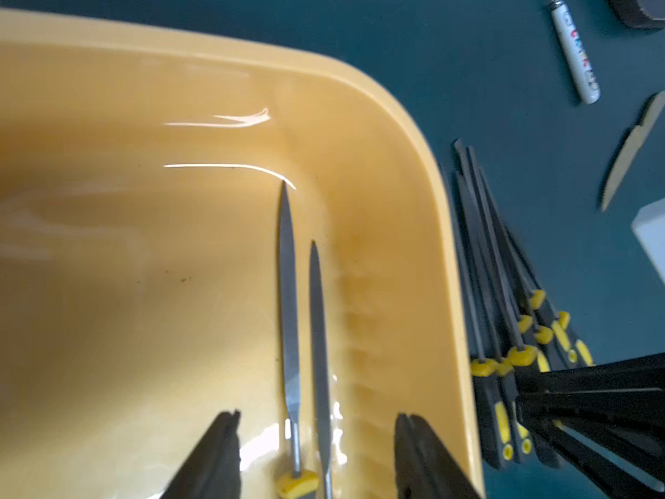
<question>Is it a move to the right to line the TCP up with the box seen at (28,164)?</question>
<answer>no</answer>
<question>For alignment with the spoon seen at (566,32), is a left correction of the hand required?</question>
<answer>no</answer>
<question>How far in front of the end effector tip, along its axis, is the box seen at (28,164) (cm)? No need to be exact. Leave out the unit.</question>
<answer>5</answer>
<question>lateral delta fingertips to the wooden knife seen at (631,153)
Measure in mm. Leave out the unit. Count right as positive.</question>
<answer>+299</answer>
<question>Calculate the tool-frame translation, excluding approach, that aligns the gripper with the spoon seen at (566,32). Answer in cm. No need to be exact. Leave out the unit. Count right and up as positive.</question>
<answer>[+20, +8]</answer>
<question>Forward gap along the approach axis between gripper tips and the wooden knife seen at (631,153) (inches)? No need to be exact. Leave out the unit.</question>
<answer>11</answer>
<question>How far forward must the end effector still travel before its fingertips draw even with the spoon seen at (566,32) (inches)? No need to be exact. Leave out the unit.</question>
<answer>11</answer>
